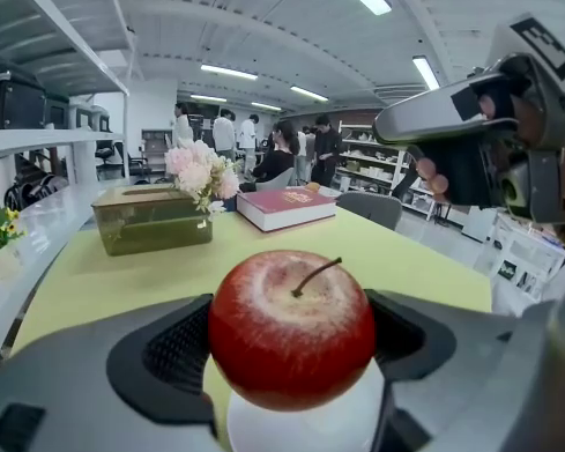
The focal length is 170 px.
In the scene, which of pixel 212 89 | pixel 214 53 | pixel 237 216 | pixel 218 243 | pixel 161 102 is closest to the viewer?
pixel 218 243

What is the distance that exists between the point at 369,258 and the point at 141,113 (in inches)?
236.57

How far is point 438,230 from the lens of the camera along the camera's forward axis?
277.9 cm

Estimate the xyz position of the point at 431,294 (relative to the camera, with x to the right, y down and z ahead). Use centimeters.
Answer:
(26.1, 12.7, 24.7)

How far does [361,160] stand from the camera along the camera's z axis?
446.3 centimetres

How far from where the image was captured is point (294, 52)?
2452mm

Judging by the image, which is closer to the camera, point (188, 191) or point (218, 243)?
point (188, 191)

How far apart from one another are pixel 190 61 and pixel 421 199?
616.9 cm

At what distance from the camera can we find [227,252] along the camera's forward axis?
0.317m

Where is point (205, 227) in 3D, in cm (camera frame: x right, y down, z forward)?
(-14.7, 0.4, 31.8)

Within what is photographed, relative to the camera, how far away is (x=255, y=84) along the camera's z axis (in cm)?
430.1

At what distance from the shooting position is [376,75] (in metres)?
2.760

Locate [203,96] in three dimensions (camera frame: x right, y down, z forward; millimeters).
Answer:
(-2618, -4205, 4581)

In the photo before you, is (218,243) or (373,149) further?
(373,149)

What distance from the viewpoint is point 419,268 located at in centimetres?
31.6

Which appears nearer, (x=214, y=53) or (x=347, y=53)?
(x=347, y=53)

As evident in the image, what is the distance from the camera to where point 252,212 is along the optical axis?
16.81 inches

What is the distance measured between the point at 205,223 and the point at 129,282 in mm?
161

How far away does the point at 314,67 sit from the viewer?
2964 mm

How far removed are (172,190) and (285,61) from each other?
4342 millimetres

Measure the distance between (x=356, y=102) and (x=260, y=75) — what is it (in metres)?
2.842

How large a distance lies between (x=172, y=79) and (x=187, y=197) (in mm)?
6086

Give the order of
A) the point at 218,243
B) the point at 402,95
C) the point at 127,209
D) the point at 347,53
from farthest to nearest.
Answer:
1. the point at 402,95
2. the point at 347,53
3. the point at 218,243
4. the point at 127,209
